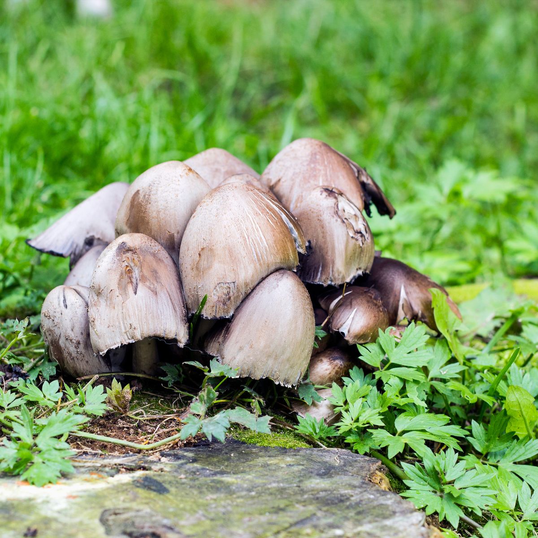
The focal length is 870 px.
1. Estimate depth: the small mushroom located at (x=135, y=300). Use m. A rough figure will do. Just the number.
0.38
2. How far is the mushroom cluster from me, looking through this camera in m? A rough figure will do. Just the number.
0.39
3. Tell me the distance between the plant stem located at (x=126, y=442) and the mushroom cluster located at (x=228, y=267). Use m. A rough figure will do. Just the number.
0.09
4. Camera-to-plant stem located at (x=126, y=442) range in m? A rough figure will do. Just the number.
0.37
